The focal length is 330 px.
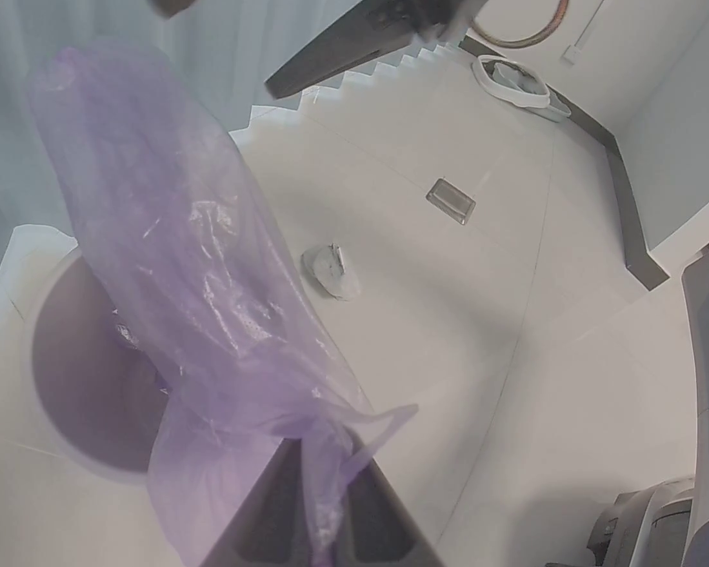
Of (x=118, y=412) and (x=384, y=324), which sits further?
(x=384, y=324)

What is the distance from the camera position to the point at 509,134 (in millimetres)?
1189

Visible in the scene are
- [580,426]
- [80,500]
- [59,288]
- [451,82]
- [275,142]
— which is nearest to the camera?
[59,288]

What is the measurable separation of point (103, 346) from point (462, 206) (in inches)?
32.00

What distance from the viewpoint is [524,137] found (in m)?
1.226

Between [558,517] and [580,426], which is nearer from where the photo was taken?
[558,517]

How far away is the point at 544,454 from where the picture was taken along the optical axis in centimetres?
54.9

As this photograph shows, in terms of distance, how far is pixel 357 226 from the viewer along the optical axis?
2.228ft

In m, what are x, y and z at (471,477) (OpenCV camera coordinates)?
(0.193, 0.310, 0.489)

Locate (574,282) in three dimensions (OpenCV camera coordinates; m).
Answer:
(0.602, 0.006, 0.838)

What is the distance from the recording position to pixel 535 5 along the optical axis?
1.272 m

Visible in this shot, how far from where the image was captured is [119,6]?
0.287 m

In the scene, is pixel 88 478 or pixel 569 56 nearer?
pixel 88 478

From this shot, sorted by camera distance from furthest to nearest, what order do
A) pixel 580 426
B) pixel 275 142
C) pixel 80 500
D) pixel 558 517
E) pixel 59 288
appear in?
pixel 275 142 → pixel 580 426 → pixel 558 517 → pixel 80 500 → pixel 59 288

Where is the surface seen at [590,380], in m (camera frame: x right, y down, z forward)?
(0.543, 0.227, 0.679)

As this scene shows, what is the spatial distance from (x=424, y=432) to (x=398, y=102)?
38.94 inches

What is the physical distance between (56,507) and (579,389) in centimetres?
94.0

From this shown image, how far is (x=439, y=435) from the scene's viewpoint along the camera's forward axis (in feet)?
1.674

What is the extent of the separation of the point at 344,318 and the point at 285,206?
0.846 ft

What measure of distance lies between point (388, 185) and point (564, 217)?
64.8 cm

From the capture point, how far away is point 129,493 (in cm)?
32.8

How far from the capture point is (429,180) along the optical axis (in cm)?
84.4

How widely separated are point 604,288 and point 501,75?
114.7 cm
